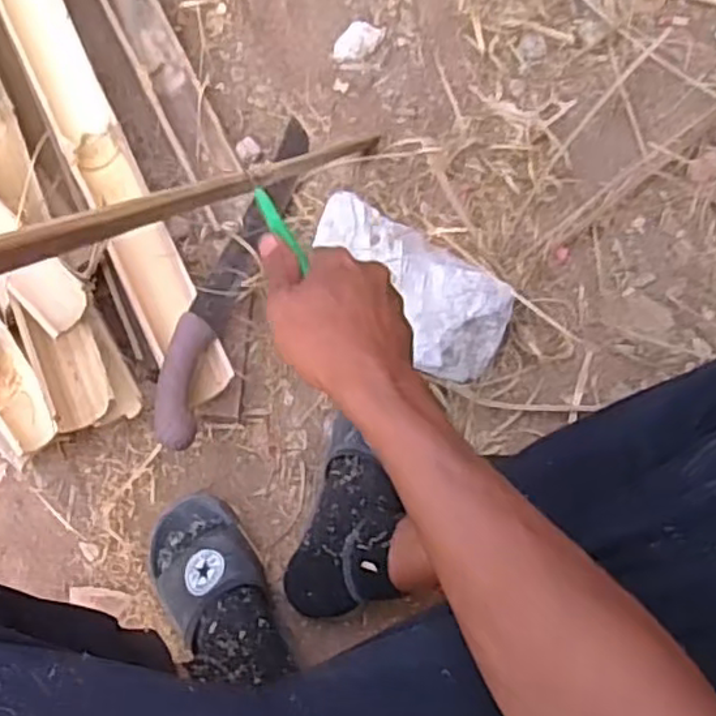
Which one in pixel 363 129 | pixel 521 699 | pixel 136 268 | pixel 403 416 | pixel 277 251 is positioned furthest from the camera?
pixel 363 129

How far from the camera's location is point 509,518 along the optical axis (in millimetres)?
363

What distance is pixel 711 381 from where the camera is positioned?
0.495 meters

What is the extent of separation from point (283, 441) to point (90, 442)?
0.201 meters

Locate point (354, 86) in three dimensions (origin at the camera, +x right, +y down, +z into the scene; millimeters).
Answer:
(-16, -288, 943)

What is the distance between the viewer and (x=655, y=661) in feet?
1.035

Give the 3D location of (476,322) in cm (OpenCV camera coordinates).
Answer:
(10.1, -2.5, 76.8)

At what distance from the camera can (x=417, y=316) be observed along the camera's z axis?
753 mm

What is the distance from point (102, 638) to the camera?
22.12 inches

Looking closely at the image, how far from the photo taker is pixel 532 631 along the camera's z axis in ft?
1.102

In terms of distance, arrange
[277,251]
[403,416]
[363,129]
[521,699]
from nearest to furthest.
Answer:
1. [521,699]
2. [403,416]
3. [277,251]
4. [363,129]

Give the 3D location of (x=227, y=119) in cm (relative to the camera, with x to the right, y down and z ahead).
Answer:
(-15.2, -25.4, 90.9)

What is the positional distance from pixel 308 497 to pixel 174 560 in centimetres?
14.9

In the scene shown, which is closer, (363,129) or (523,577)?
(523,577)

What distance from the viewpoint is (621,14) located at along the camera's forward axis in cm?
97.6

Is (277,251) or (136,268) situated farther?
(136,268)

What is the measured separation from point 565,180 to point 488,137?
9.2cm

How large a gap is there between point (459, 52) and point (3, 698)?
810 mm

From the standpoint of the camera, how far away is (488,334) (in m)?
0.780

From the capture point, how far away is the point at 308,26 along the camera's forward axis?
0.974 meters

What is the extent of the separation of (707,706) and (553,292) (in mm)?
586

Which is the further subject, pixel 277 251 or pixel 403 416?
pixel 277 251

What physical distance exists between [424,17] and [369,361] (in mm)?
663
